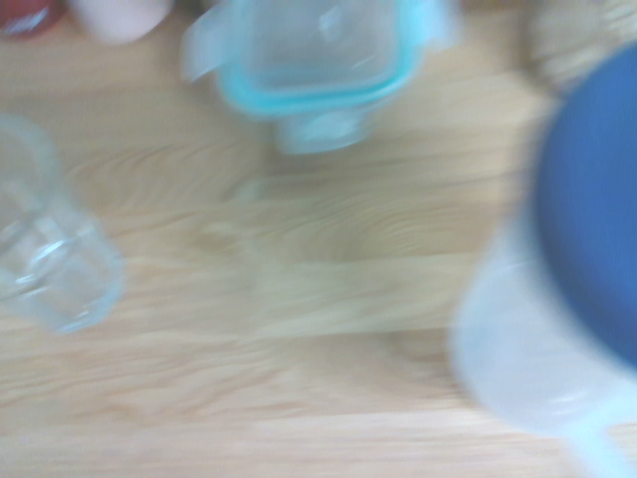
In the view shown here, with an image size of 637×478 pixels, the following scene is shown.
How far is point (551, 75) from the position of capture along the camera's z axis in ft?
1.41

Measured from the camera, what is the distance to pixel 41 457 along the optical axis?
364mm

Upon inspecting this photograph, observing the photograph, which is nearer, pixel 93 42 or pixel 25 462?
pixel 25 462

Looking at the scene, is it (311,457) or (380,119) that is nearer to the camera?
(311,457)

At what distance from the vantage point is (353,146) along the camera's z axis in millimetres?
429

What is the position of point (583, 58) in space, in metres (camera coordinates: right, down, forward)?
(0.182, -0.121, 0.421)

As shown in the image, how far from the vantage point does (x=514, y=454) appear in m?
0.35

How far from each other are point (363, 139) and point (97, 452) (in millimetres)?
265

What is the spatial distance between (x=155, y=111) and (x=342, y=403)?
0.825 feet

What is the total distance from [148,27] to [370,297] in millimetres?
270

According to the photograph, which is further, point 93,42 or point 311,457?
point 93,42

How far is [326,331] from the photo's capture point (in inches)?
15.11

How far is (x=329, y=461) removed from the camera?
14.00 inches

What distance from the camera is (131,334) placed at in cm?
38.9

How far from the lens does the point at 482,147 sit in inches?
16.53

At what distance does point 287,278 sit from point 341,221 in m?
0.05

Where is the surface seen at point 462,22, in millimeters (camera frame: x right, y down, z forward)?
(107, -158, 456)

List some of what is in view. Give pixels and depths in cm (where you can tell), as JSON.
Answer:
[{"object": "glass", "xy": [45, 259]}, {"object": "teal-rimmed container", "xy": [318, 49], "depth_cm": 38.9}, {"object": "blue lid", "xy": [597, 199]}]
